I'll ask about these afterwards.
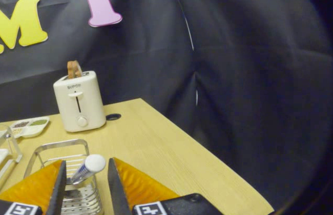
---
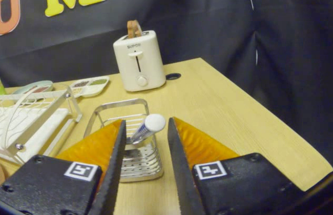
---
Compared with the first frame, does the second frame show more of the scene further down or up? Down
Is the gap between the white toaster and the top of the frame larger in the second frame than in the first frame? No
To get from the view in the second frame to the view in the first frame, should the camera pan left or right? Right
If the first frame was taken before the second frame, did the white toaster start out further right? No
